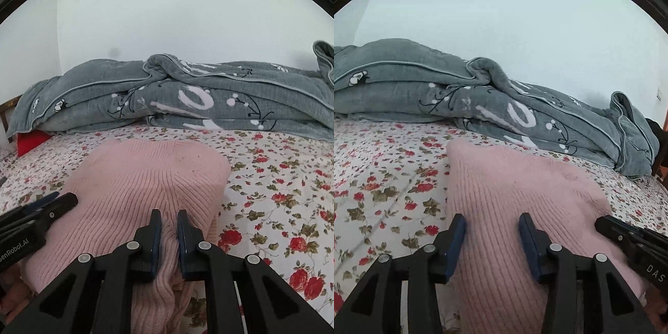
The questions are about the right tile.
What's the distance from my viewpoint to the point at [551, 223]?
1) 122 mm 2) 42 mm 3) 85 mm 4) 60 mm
1)
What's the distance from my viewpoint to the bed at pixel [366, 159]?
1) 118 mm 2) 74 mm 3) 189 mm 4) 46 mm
3)
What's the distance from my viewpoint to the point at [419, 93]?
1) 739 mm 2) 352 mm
2)
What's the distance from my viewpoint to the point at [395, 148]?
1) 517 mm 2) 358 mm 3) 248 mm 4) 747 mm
3)
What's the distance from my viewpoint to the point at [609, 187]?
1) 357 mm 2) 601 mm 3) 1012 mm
1)
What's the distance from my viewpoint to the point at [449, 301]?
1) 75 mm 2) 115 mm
1)
